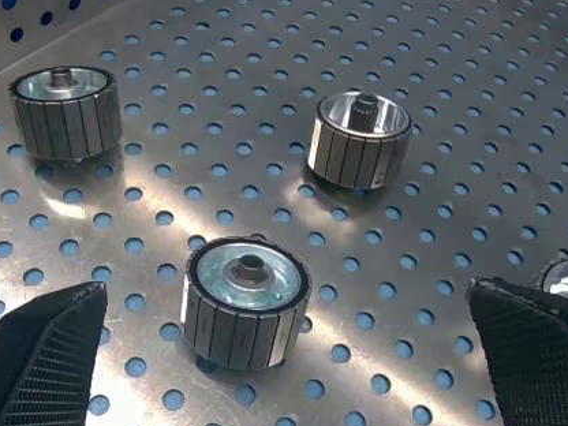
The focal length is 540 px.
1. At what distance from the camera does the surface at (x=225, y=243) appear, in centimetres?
17.5 centimetres
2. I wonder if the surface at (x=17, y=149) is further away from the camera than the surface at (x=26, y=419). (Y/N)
Y
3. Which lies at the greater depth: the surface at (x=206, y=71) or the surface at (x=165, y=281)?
The surface at (x=206, y=71)
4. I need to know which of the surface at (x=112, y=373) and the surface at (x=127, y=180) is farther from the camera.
The surface at (x=127, y=180)
